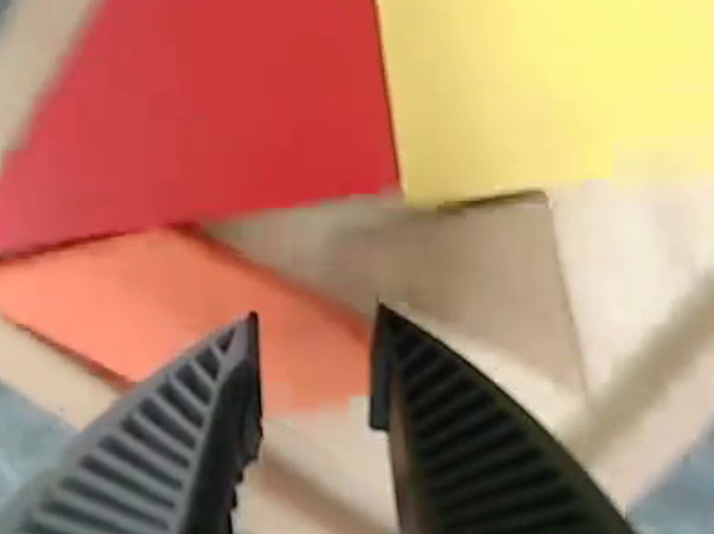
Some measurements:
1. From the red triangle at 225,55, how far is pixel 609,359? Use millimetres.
Approximately 76 mm.
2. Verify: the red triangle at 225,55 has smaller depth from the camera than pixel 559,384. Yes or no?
Yes.
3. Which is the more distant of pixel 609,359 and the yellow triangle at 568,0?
Pixel 609,359.
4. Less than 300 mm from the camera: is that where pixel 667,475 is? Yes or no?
Yes.
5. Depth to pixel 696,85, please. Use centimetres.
Approximately 11 cm.
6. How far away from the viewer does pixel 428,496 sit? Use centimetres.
Approximately 9 cm.
